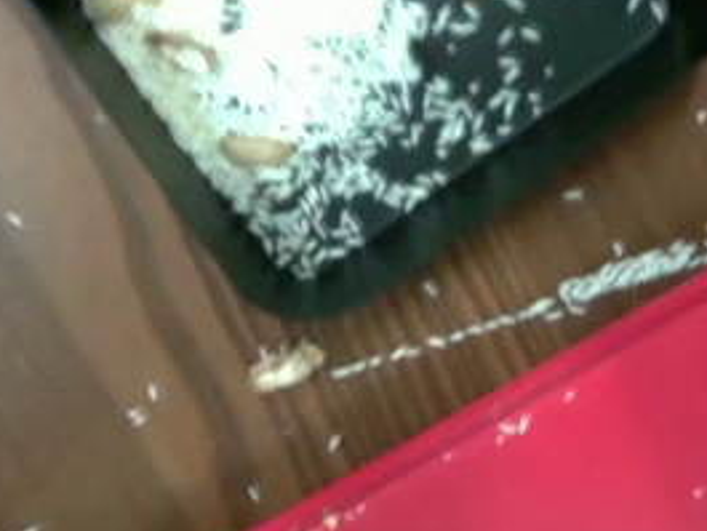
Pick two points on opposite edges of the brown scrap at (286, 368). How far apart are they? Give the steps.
Physical size ≈ 2.7 cm
Edges: (252, 381), (325, 355)
Size in pixels = √((325 - 252)² + (381 - 355)²) = 77 px
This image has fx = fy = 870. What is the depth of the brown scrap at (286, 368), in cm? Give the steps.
Depth = focal length × physical size / size in pixels = 870 × 2.7 / 77 = 30.5 cm
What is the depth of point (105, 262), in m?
0.299
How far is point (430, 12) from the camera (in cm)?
29.2
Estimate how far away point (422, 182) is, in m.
0.300
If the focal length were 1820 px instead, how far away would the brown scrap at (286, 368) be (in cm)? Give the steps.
Depth = focal length × physical size / size in pixels = 1820 × 2.7 / 77 = 63.8 cm
